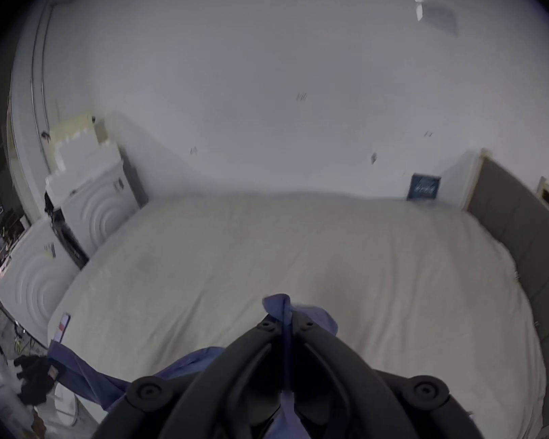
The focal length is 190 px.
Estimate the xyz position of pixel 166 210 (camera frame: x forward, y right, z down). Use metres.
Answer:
(1.018, -0.628, -0.063)

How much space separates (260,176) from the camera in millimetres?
1038

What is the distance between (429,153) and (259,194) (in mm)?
906

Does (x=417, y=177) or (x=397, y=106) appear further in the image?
(x=417, y=177)

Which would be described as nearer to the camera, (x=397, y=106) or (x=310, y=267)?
(x=310, y=267)

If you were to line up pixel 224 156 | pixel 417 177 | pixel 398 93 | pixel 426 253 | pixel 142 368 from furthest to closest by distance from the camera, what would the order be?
pixel 224 156
pixel 417 177
pixel 398 93
pixel 426 253
pixel 142 368

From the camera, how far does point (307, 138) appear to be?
0.861 m

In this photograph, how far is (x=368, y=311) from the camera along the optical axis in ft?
1.328

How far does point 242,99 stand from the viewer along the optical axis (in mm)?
825

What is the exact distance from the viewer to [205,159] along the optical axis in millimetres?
1060

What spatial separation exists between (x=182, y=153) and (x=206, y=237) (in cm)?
65.0

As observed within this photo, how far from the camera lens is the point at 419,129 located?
0.668 meters

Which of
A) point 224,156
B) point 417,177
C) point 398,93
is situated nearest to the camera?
point 398,93

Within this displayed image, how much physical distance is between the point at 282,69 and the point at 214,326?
1002mm

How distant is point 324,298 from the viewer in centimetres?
46.2

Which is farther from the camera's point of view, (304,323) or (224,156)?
(224,156)

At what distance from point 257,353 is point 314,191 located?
984 millimetres

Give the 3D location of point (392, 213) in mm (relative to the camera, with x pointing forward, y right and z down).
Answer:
(725, 505, -32)

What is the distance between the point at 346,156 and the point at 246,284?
728mm

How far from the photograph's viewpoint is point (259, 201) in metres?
0.950

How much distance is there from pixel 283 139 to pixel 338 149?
0.269m

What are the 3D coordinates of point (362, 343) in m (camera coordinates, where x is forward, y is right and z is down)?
(0.343, 0.196, 0.278)

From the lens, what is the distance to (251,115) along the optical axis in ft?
2.833
